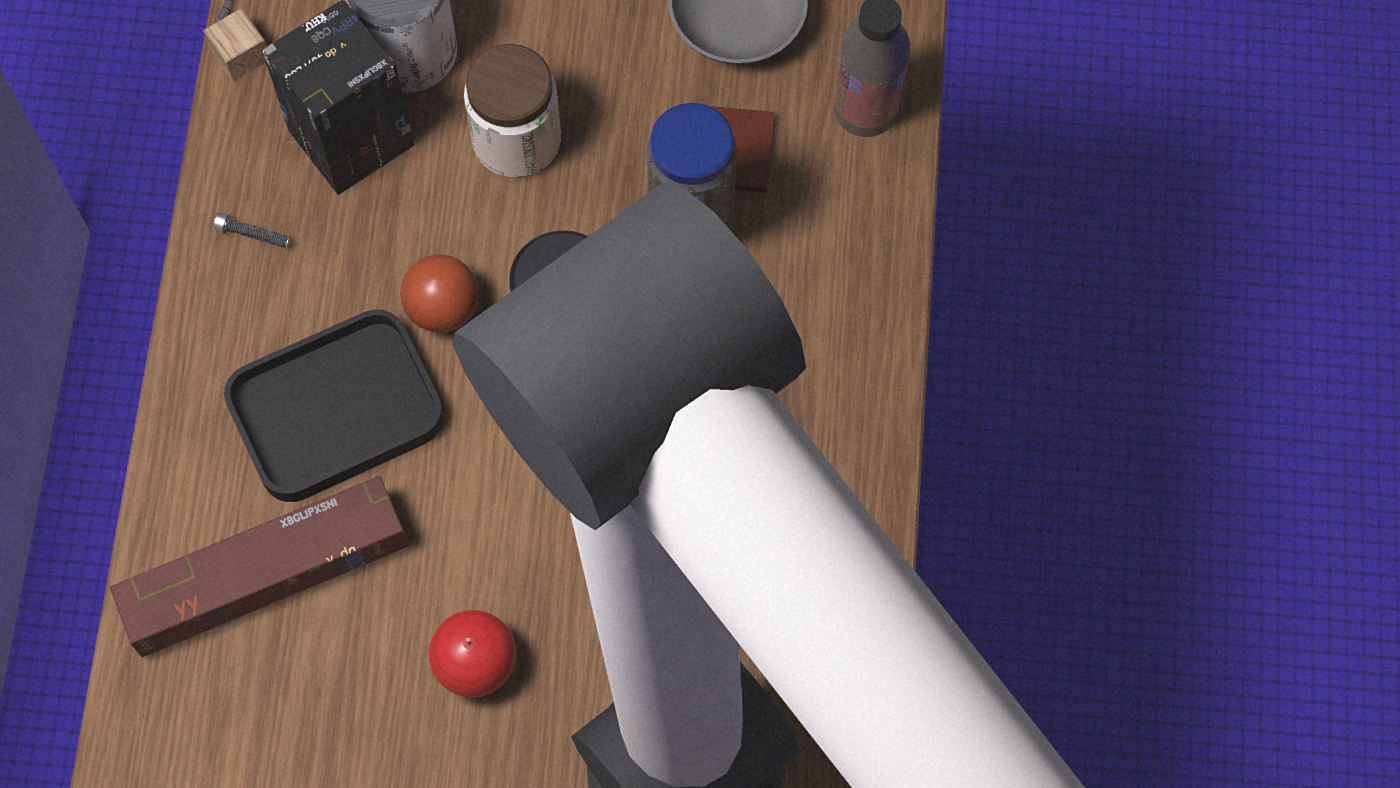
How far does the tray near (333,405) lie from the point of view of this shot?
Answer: 5.7 feet.
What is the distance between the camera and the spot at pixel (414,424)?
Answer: 5.7 feet.
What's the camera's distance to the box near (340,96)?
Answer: 5.6 feet.
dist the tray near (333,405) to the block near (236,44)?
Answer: 1.0 feet.
